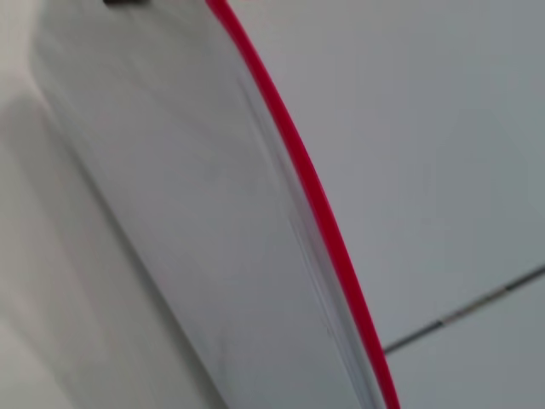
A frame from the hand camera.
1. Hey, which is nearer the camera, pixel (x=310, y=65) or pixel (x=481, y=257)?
pixel (x=481, y=257)
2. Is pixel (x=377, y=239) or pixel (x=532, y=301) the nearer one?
pixel (x=532, y=301)
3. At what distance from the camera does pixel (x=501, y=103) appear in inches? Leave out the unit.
12
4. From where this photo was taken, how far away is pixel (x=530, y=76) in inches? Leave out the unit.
12
